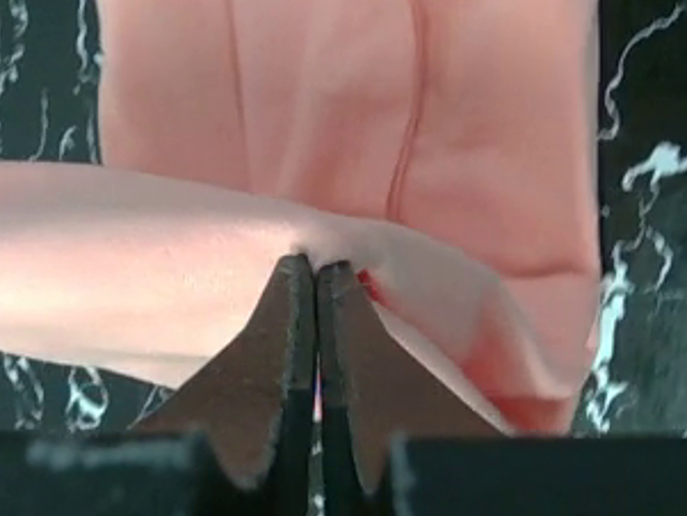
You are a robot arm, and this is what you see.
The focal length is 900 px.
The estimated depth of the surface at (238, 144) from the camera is 14.2 inches.
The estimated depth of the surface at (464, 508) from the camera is 1.3 inches.
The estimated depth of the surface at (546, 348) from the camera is 12.1 inches.
